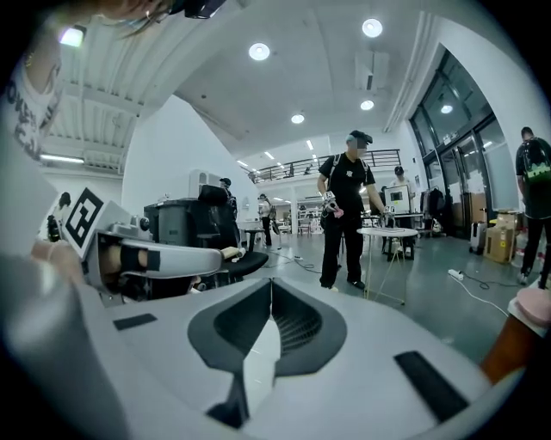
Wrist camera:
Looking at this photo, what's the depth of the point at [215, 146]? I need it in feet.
10.3 feet.

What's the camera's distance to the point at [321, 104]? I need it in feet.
13.7 feet.

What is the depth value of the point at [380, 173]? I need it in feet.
14.6 feet.

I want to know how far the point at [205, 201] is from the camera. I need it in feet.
4.1 feet.

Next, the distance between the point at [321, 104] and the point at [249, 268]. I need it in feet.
20.7 feet.

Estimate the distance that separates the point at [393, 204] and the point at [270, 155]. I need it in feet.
21.3 feet.

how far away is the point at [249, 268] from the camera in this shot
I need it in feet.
3.2 feet.

